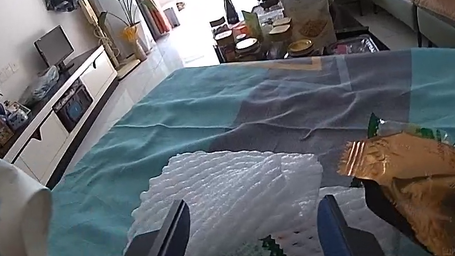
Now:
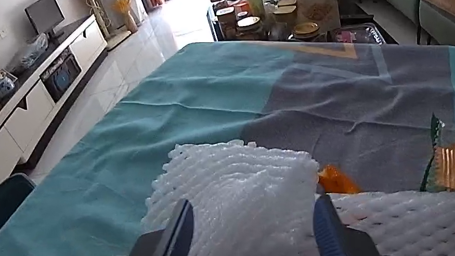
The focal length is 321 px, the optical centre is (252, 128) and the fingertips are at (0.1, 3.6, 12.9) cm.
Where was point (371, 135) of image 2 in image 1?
[323, 139]
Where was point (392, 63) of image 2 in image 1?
[354, 71]
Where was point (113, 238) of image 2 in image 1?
[102, 241]
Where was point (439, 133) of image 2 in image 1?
[378, 131]
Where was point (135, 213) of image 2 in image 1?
[119, 218]
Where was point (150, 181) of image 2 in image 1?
[136, 191]
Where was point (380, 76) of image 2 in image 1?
[341, 84]
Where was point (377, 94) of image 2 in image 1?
[336, 102]
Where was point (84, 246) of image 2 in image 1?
[78, 249]
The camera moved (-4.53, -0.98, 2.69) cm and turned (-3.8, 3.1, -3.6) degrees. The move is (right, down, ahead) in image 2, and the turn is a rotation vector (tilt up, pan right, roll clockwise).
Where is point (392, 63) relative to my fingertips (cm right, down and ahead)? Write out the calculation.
Same point in image 1: (354, 71)
Lens distortion: too large to triangulate
Depth: about 28.8 cm
Right of the camera: about 13.7 cm
Down from the camera: about -6.3 cm
Offset = (right, down, depth) - fingertips = (13.7, -6.3, 28.8) - (0.1, 3.6, 12.9) = (13.6, -9.9, 15.9) cm
If I closed now, would that point be between the fingertips? no
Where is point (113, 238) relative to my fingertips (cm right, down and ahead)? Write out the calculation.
Same point in image 1: (102, 241)
Lens distortion: too large to triangulate
Depth: about 20.7 cm
Right of the camera: about -10.0 cm
Down from the camera: about 7.9 cm
Offset = (right, down, depth) - fingertips = (-10.0, 7.9, 20.7) - (0.1, 3.6, 12.9) = (-10.1, 4.3, 7.8) cm
If I closed now, would that point be between the fingertips? no
